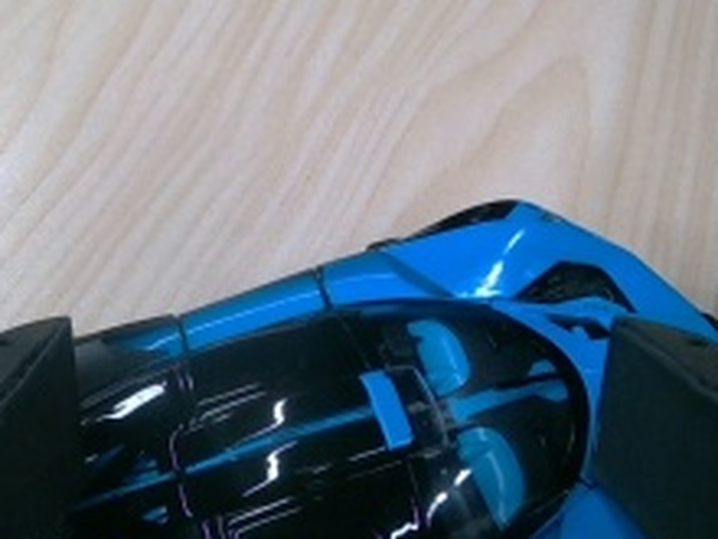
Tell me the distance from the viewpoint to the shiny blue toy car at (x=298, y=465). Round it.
0.09 m
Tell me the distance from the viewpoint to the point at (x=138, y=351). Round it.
0.10 m
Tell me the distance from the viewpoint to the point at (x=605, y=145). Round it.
0.17 m
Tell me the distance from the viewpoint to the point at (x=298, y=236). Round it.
0.15 m
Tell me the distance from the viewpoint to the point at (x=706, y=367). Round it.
0.08 m
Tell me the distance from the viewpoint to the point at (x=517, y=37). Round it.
0.19 m
